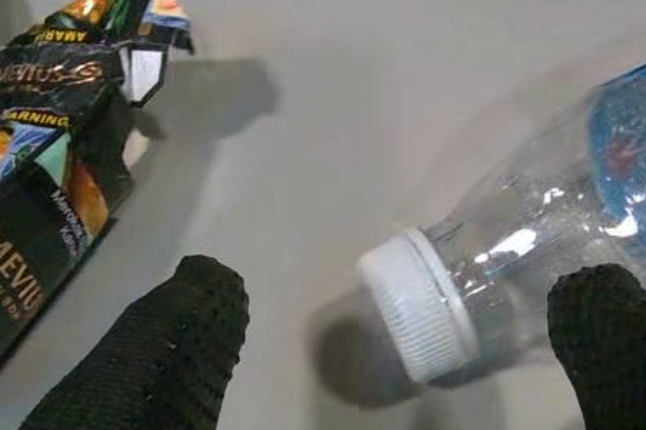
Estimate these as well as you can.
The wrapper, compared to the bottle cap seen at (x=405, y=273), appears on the left side in the image.
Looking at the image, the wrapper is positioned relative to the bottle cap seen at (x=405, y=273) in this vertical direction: up.
